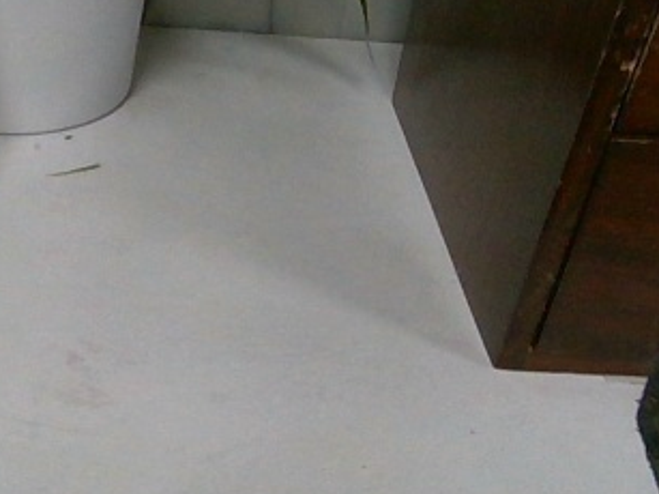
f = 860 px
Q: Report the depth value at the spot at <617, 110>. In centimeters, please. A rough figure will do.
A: 31 cm
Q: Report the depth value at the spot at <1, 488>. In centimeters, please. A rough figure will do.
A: 29 cm
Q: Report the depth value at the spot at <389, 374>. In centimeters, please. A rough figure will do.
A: 37 cm
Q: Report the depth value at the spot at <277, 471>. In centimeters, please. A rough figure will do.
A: 32 cm
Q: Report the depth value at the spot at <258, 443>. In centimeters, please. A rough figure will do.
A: 33 cm
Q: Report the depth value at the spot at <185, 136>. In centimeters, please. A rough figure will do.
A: 52 cm
